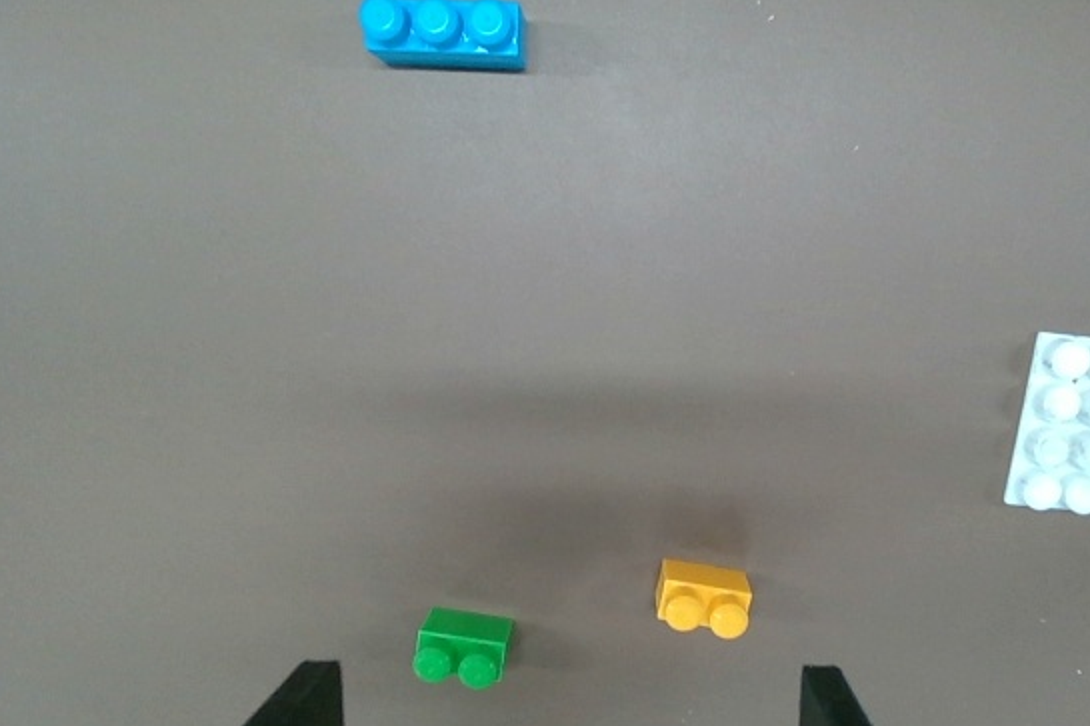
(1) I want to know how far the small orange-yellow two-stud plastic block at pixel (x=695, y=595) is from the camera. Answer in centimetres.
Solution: roughly 54.3 centimetres
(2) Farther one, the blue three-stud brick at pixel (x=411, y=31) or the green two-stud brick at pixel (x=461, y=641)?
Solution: the green two-stud brick
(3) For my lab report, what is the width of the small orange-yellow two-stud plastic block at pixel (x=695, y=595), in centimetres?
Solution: roughly 4.4 centimetres
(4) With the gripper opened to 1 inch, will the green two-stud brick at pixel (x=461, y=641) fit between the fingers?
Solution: no
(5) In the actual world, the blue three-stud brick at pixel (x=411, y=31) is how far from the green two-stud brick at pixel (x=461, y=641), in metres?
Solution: roughly 0.403 metres
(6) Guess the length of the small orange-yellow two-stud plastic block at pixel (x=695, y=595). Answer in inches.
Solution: roughly 2.6 inches
